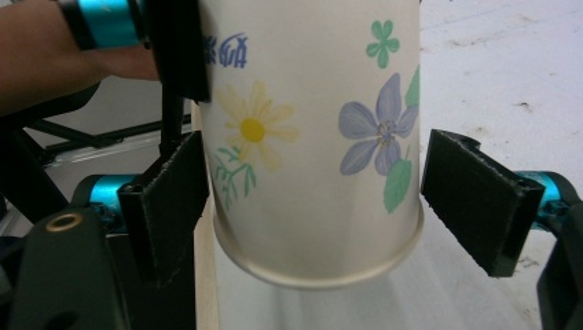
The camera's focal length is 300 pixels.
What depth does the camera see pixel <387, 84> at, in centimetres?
7.5 centimetres
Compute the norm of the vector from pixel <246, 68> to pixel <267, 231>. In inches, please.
1.8 inches
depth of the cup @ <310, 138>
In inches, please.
3.0 inches
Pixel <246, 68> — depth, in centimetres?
7.3 centimetres
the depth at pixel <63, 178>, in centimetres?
127.1 centimetres
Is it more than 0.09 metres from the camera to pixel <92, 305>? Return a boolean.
false
